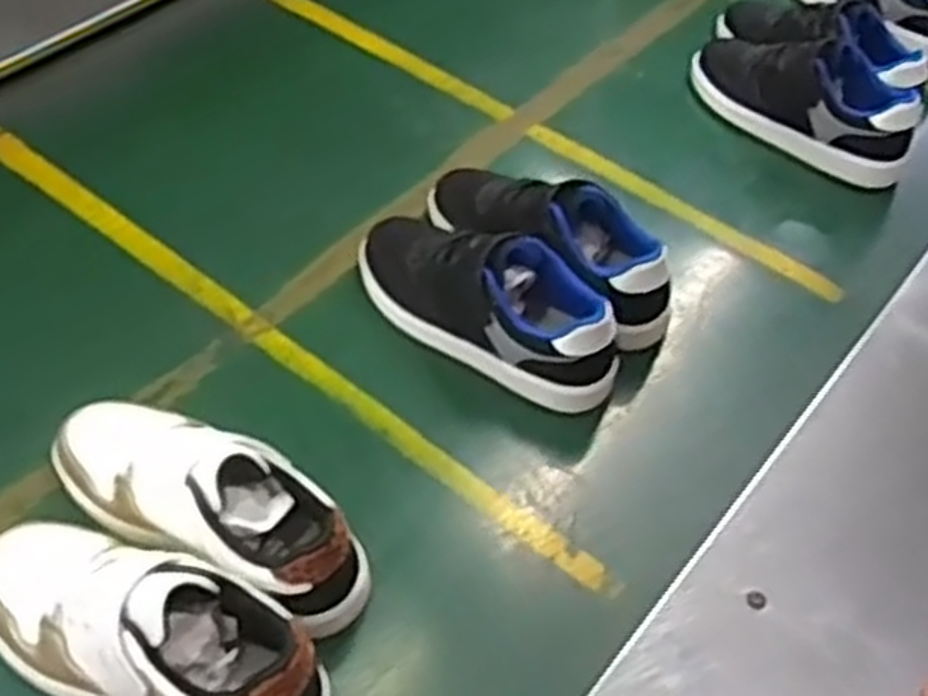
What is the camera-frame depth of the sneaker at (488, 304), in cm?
85.1
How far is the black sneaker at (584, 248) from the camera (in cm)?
88.4
